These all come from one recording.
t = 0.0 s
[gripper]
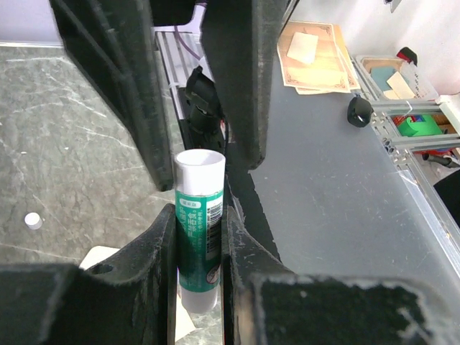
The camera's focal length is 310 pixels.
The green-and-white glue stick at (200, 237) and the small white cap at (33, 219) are 448 mm apart.
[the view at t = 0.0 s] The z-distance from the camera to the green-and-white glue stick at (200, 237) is 100 mm.
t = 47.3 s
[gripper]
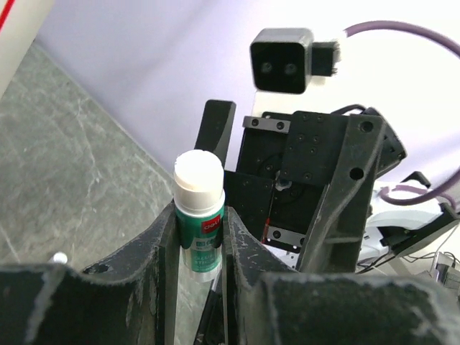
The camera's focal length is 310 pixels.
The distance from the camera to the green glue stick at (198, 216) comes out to 115 mm.
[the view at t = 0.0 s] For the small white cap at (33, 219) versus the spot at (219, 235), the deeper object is the small white cap at (33, 219).
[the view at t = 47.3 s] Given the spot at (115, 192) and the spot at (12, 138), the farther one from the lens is the spot at (115, 192).
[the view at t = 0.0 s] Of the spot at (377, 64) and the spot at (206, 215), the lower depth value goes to the spot at (206, 215).
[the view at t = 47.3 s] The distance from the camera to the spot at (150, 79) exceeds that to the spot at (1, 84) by 607 mm.
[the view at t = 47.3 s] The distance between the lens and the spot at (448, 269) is 730 mm.
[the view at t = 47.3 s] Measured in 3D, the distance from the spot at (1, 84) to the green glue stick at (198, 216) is 127 mm.
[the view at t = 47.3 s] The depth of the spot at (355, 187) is 177 mm.
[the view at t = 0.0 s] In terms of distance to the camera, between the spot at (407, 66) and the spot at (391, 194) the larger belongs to the spot at (407, 66).
